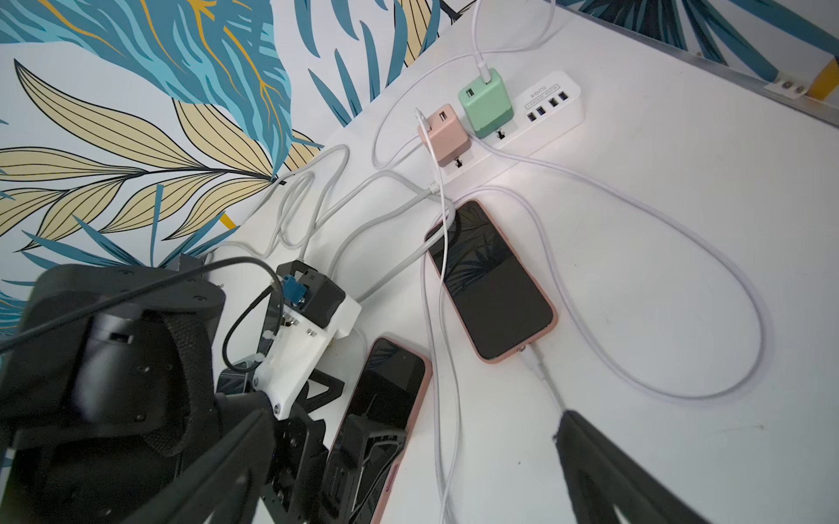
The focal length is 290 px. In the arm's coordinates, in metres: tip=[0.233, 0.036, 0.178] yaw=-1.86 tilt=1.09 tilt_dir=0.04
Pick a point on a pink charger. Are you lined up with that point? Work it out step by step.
Pink charger: at (444, 136)
Going straight down, the gripper lands at: (534, 436)
Error right in the image: about -0.023 m
Error up in the image: about 0.245 m
Image right, in the arm's axes = (cos(yaw), sin(yaw)) = (cos(-1.86), sin(-1.86)) = (-0.285, -0.958)
Image up, in the arm's axes = (-sin(yaw), cos(yaw)) = (0.958, -0.285)
Move = error right * image right + error up * image up = -0.023 * (-0.285, -0.958) + 0.245 * (0.958, -0.285) = (0.241, -0.048) m
New position = tip + move = (0.233, 0.036) + (0.241, -0.048) = (0.474, -0.012) m
Distance to move = sqrt(0.241^2 + (-0.048)^2) = 0.246 m
Lined up (within 0.02 m)? 0.246 >= 0.02, so no
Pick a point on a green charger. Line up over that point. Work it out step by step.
Green charger: at (486, 106)
Going straight down, the gripper lands at: (534, 436)
Error right in the image: about 0.022 m (measured parallel to the ground, though from here the point appears left of the landing spot)
Error up in the image: about 0.258 m
Image right, in the arm's axes = (cos(yaw), sin(yaw)) = (cos(-1.86), sin(-1.86)) = (-0.285, -0.958)
Image up, in the arm's axes = (-sin(yaw), cos(yaw)) = (0.958, -0.285)
Move = error right * image right + error up * image up = 0.022 * (-0.285, -0.958) + 0.258 * (0.958, -0.285) = (0.241, -0.095) m
New position = tip + move = (0.233, 0.036) + (0.241, -0.095) = (0.474, -0.059) m
Distance to move = sqrt(0.241^2 + (-0.095)^2) = 0.259 m
Already lined up (within 0.02 m)? 0.259 >= 0.02, so no
